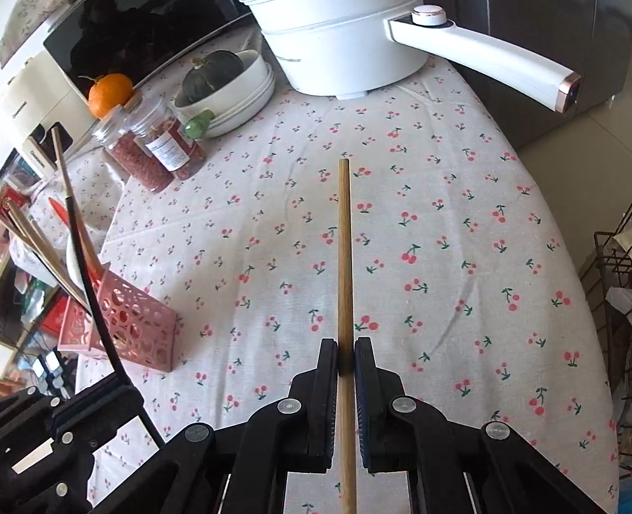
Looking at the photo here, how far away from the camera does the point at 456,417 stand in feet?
0.522

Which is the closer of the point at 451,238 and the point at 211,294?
the point at 451,238

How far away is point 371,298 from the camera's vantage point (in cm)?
22.5

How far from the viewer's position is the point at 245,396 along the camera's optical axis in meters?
0.220

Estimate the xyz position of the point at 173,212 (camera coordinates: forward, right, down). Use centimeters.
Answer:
(37.1, -19.1, -6.0)

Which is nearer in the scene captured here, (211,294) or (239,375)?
(239,375)

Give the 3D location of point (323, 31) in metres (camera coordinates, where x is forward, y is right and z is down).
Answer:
(0.266, 0.000, -0.250)

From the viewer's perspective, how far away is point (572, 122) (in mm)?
550

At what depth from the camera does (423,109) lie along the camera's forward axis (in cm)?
30.8

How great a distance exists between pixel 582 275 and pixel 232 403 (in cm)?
45.3

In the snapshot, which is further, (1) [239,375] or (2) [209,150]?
(2) [209,150]

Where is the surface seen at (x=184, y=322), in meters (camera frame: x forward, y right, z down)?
(0.279, -0.134, 0.064)

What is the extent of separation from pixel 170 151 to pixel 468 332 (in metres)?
0.394

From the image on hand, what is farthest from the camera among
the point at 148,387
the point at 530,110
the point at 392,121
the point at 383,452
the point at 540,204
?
the point at 530,110

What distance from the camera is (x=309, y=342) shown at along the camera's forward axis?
0.225 metres

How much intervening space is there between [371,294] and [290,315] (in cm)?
6.7

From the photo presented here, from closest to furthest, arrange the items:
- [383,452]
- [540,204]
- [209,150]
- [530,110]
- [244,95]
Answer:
[383,452]
[540,204]
[244,95]
[209,150]
[530,110]

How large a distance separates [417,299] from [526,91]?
0.198m

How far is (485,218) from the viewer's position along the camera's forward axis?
22.0cm

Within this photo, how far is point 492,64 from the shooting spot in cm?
18.4

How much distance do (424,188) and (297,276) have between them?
139 mm

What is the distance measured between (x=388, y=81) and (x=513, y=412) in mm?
373

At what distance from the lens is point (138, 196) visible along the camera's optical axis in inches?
17.16
